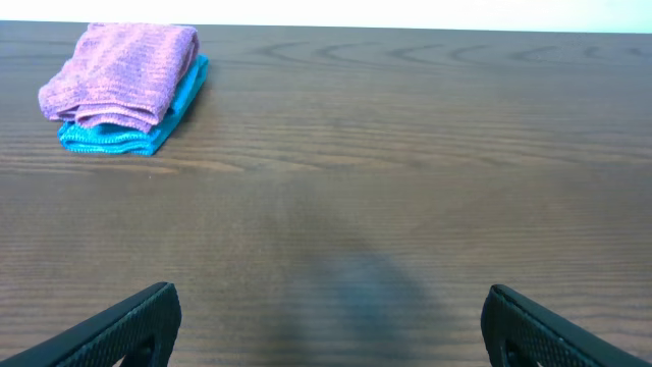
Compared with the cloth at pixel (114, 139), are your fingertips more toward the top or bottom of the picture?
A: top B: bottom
B

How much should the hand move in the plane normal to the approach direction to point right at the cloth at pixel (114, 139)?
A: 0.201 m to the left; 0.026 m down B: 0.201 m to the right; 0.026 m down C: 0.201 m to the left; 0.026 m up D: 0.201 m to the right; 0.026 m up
A

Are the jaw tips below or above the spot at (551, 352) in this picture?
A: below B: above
B

